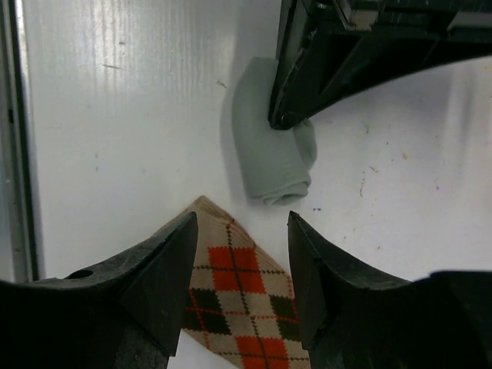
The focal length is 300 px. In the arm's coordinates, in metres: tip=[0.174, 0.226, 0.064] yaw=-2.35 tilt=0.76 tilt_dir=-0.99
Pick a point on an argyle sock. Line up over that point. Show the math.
Argyle sock: at (241, 314)
Going straight down, the gripper lands at: (229, 198)
Gap right in the image ≈ 0.008 m
Gap up in the image ≈ -0.081 m
Image right, in the arm's axes = (cos(yaw), sin(yaw)) = (cos(-2.35), sin(-2.35)) = (-0.703, -0.711)
Image up, in the arm's axes = (-sin(yaw), cos(yaw)) = (0.711, -0.703)
Move = gap right · image right + gap up · image up = 0.008 · (-0.703, -0.711) + (-0.081) · (0.711, -0.703) = (-0.063, 0.051) m
Target = tip + move = (0.174, 0.226) + (-0.063, 0.051) = (0.111, 0.277) m
Distance to move = √((-0.063)² + 0.051²) = 0.081 m
Lined up to begin with (within 0.02 m)? 0.081 ≥ 0.02, so no
